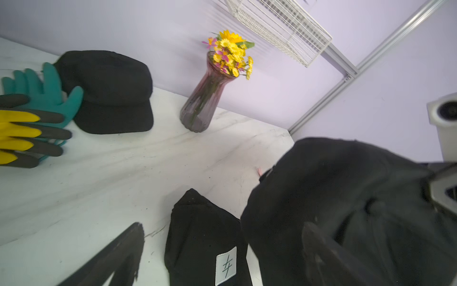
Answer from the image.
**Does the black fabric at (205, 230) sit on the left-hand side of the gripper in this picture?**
yep

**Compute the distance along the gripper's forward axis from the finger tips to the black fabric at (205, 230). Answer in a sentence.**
Depth-wise, along the approach, the black fabric at (205, 230) lies in front of the fingers by 128 mm.

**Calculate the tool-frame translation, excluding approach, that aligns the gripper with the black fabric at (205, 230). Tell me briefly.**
Move 36 mm left and 178 mm down.

